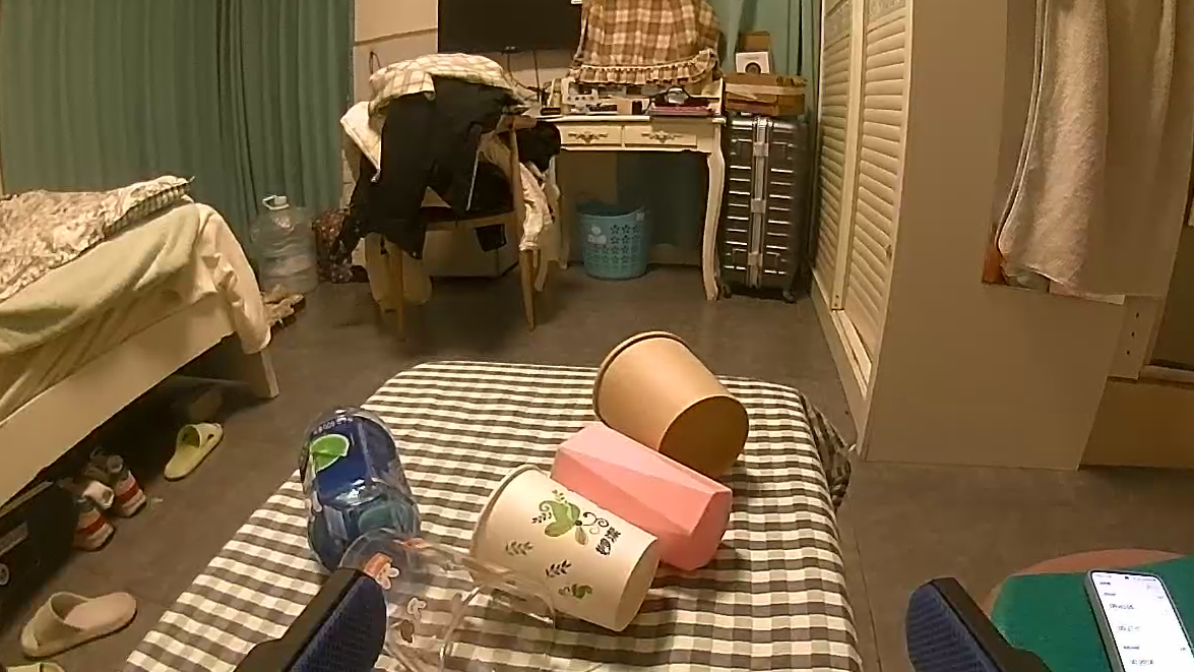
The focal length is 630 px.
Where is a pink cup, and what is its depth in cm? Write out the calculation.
Position in the image: (669, 500)
Opposite edges: (556, 453), (722, 538)
Size in the image = sqrt((722 - 556)**2 + (538 - 453)**2) = 186 px
True size ~ 10.5 cm
Depth = focal length * true size / size in the image = 630 * 10.5 / 186 = 35.6 cm
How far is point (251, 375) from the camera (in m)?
1.557
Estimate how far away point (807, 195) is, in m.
2.246
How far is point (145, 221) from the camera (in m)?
1.046
